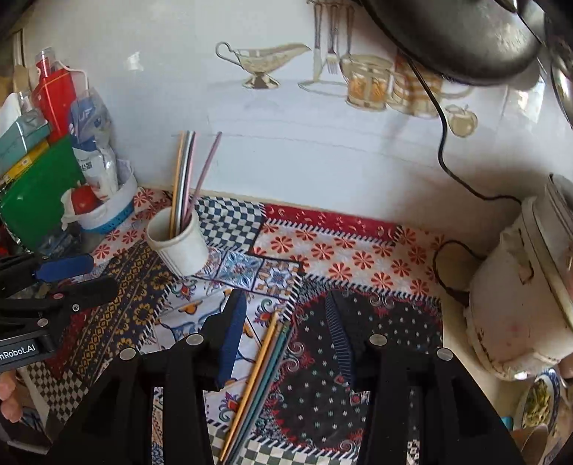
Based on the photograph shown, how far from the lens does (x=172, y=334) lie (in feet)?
0.969

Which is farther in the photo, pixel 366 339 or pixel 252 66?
pixel 252 66

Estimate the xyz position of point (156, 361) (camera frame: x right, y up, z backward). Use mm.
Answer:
(-47, -46, -64)

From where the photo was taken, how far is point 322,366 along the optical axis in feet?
0.881

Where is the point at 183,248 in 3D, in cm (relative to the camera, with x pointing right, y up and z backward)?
(-15.4, -2.4, -32.0)

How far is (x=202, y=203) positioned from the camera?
1.541 feet

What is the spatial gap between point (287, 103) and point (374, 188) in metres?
0.187

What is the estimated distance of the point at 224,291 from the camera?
35.0 cm

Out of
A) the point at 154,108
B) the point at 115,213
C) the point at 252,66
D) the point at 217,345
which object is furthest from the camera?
the point at 115,213

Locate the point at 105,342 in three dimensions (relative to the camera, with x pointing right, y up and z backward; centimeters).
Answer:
(-31.0, -18.7, -26.8)

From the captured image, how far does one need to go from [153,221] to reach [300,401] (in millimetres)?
347

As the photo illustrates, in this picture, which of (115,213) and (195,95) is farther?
(115,213)

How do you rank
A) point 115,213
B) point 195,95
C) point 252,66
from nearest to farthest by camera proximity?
point 252,66
point 195,95
point 115,213

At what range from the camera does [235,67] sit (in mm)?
259

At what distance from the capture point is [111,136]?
40.6 cm

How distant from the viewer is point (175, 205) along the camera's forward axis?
34.4cm

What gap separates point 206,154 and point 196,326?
29.7 cm

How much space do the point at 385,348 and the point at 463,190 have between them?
34.5 centimetres

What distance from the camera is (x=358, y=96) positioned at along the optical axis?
9.84 inches

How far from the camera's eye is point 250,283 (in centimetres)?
35.8

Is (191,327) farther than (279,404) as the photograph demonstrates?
Yes

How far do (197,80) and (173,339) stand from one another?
40.2 centimetres

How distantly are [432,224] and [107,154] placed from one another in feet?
2.039
